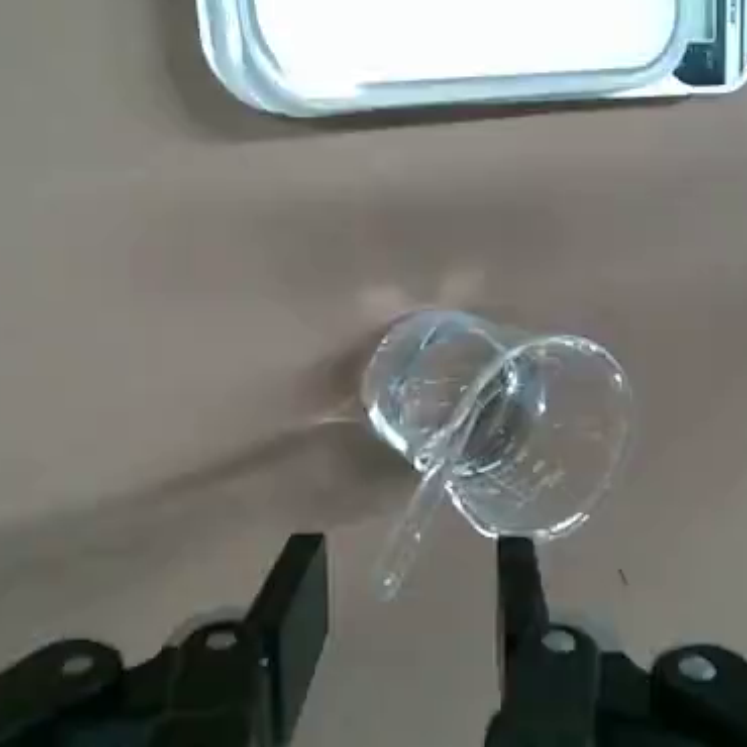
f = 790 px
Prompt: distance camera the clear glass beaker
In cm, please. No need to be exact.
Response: 25

